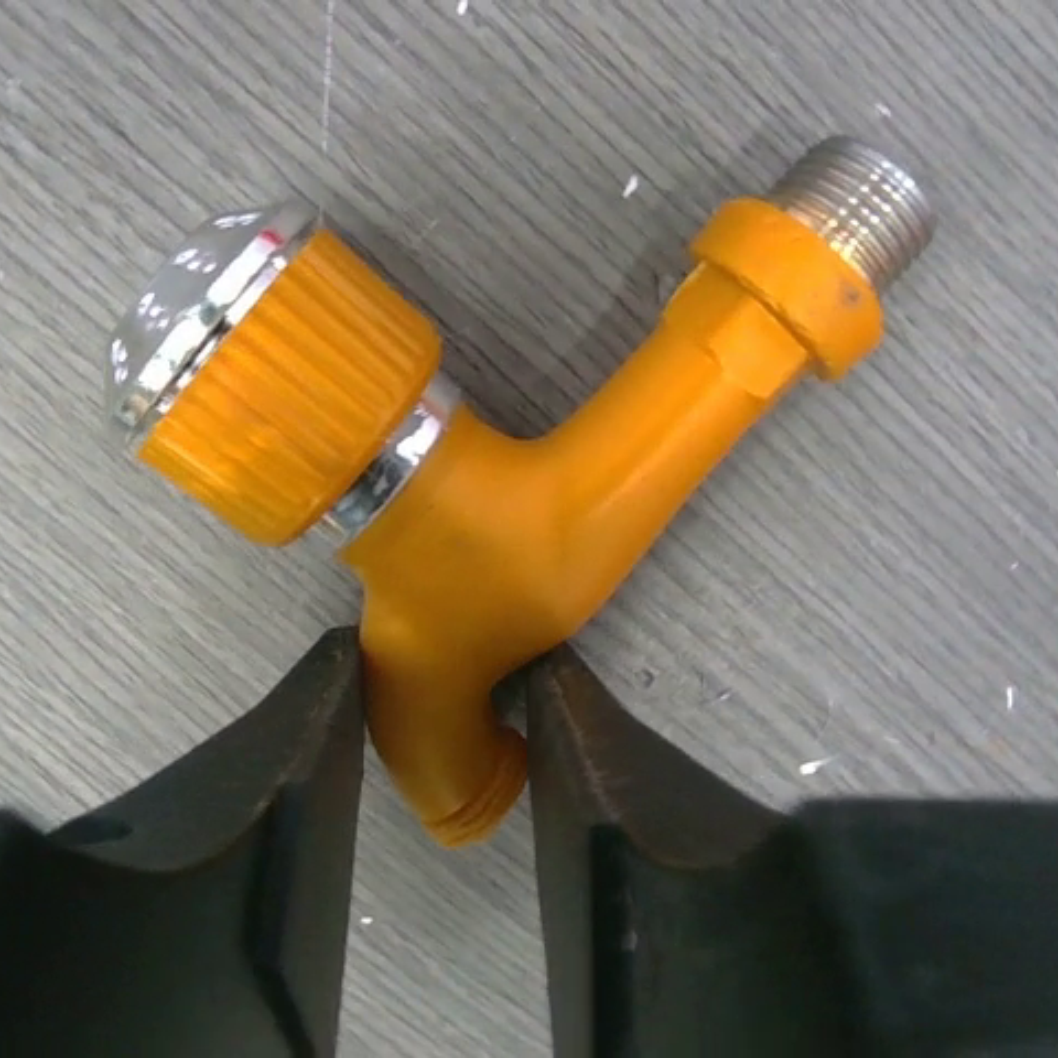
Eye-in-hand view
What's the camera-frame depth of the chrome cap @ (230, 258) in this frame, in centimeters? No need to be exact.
11 cm

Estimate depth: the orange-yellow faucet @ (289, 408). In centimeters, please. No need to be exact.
11 cm

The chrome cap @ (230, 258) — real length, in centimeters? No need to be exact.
3 cm

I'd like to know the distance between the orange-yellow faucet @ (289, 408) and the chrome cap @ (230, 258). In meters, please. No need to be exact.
0.02 m

